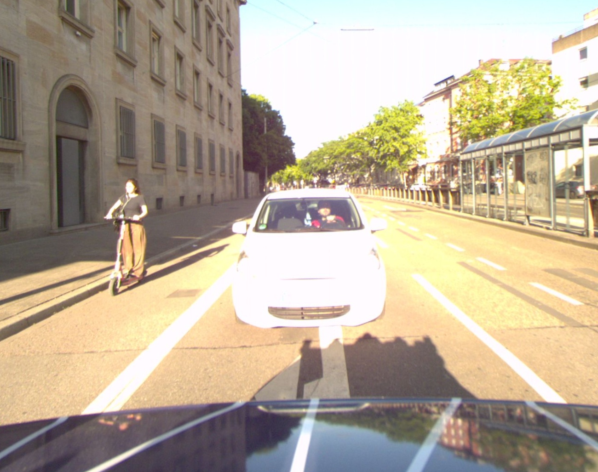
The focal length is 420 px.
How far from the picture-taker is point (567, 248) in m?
9.24

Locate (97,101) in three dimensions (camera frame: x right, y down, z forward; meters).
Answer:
(-6.80, -4.56, 14.03)

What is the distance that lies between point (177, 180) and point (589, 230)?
60.9ft

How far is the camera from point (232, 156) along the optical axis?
35.6 meters

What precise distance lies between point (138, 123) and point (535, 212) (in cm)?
1514

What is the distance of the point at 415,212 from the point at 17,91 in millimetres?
16999

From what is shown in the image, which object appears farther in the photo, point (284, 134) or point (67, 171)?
point (284, 134)

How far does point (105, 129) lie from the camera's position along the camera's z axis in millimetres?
14687

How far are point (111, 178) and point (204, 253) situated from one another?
665 centimetres

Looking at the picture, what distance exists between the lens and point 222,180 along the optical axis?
32542 mm

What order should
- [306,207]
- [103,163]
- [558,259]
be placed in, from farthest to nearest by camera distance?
[103,163] → [558,259] → [306,207]

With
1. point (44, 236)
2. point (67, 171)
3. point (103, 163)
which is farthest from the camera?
point (103, 163)

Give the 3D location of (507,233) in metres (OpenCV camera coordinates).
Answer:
(6.15, -0.10, 12.14)

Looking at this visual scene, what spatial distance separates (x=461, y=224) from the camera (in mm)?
14850

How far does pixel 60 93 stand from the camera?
12.0 metres

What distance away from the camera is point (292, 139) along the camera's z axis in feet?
199

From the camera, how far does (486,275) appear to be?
720cm

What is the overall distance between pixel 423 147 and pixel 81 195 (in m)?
54.6

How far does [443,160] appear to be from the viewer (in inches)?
2483

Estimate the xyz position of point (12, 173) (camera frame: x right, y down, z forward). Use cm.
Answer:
(-698, -158, 1040)

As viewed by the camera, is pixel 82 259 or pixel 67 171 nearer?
pixel 82 259

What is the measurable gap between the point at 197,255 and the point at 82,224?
6.05 m

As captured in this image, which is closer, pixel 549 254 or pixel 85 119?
pixel 549 254
